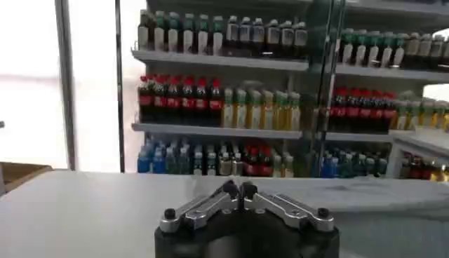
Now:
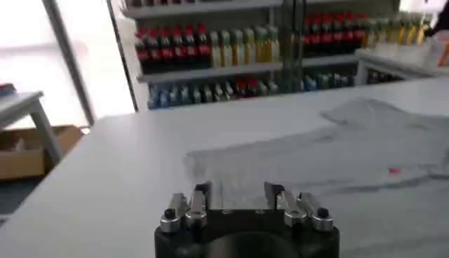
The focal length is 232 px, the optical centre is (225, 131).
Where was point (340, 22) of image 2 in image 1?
[368, 98]
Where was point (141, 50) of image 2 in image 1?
[143, 94]
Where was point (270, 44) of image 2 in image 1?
[290, 110]
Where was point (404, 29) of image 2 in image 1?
[437, 116]
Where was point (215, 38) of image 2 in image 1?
[229, 94]
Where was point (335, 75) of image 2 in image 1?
[360, 154]
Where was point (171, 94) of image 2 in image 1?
[168, 150]
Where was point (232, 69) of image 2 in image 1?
[244, 130]
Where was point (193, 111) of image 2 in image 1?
[191, 187]
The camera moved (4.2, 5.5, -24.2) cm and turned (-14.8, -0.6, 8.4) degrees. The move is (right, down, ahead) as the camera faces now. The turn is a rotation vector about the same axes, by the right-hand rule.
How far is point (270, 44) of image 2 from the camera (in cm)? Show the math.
Match in image 1: (290, 110)
Lens distortion: small
Corrected for the turn = (290, 110) rotated by (14.8, 0.6, -8.4) degrees = (288, 36)
Parallax in x = 288 − 270 = 18 px
Pixels from centre = 288 − 225 = 63 px
Depth = (focal length × move right − pixels from centre × move ahead) ÷ parallax = (232 × 4.2 − 63 × (-24.2)) ÷ 18 = (974.4 − (-1524.6)) ÷ 18 = 2499 ÷ 18 = 138.8 cm
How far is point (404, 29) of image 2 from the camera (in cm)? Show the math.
Match in image 1: (437, 116)
Lens distortion: small
Corrected for the turn = (437, 116) rotated by (14.8, 0.6, -8.4) degrees = (448, 19)
Parallax in x = 448 − 404 = 44 px
Pixels from centre = 448 − 225 = 223 px
Depth = (focal length × move right − pixels from centre × move ahead) ÷ parallax = (232 × 4.2 − 223 × (-24.2)) ÷ 44 = (974.4 − (-5396.6)) ÷ 44 = 6371 ÷ 44 = 144.8 cm
